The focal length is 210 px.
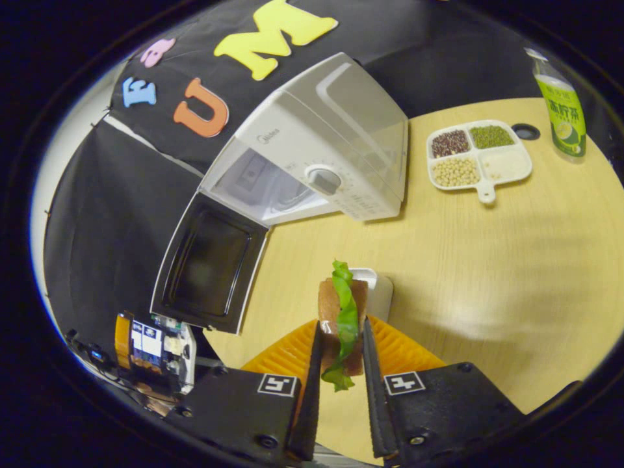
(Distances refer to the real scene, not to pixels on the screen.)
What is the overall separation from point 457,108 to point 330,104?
0.319 m

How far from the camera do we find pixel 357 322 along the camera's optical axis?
119 millimetres

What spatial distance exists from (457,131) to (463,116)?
0.247 ft

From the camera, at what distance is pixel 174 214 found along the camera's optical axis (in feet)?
3.388

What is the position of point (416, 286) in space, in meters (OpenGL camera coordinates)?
(0.124, -0.072, -0.219)

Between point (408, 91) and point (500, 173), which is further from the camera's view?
point (408, 91)

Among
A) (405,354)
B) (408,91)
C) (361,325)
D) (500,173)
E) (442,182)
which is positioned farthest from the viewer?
(408,91)

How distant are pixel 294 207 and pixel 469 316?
398 millimetres

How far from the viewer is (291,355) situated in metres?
0.092

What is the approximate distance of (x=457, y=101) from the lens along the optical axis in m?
0.300

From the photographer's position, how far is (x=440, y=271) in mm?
204

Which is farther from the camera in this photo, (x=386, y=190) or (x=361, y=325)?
(x=386, y=190)

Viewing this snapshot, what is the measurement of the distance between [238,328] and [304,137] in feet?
1.752

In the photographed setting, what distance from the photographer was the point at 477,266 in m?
0.170

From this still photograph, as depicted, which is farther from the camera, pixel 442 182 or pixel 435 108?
pixel 435 108

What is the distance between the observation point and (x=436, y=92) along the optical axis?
31.0 cm

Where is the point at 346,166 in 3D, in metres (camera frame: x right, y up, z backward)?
(0.035, 0.082, -0.209)

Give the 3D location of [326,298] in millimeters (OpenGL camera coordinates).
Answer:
(9, -50, -135)

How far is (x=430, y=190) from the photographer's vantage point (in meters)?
0.262

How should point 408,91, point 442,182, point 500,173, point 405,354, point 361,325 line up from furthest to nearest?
point 408,91 > point 442,182 > point 500,173 > point 361,325 > point 405,354

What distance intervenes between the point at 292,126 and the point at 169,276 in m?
0.471

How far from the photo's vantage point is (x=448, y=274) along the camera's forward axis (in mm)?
195

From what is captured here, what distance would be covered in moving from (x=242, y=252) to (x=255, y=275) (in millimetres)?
83
